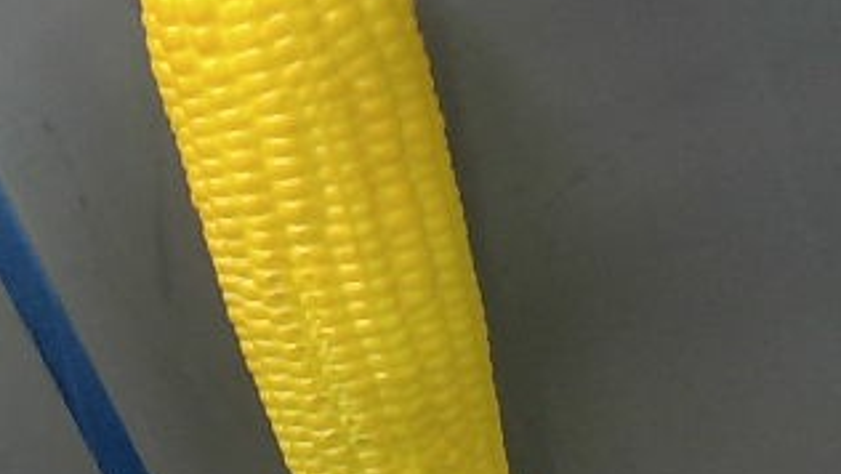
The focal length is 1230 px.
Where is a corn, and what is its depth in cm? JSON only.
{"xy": [291, 67], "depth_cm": 21.9}
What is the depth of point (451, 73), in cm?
26.5
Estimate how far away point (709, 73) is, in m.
0.26
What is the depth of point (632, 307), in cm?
27.7
